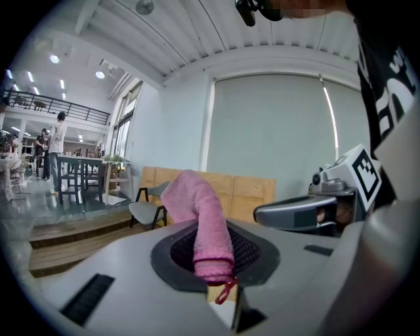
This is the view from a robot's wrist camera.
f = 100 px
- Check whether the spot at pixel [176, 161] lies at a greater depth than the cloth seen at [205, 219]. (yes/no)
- Yes.
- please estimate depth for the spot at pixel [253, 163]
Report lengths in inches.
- 45.5 inches.
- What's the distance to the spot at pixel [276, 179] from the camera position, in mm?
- 1041 millimetres.
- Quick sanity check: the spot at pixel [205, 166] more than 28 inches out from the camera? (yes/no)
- Yes.
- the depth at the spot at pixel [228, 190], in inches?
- 40.4 inches.
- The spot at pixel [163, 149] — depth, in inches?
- 60.8 inches.
